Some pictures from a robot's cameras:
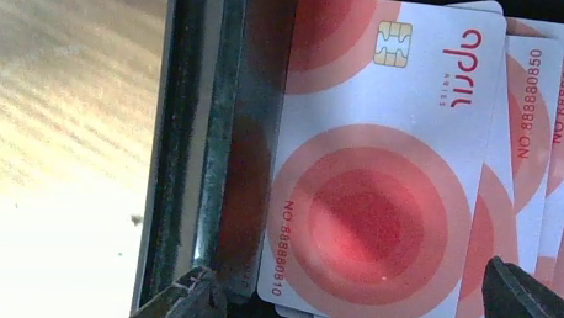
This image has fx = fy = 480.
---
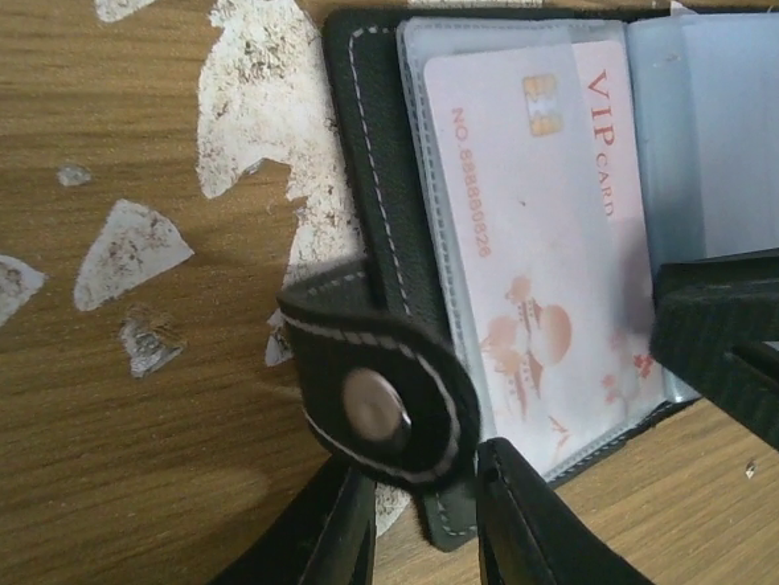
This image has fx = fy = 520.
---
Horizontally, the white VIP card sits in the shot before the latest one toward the right.
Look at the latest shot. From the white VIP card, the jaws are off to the left as seen in the photo.
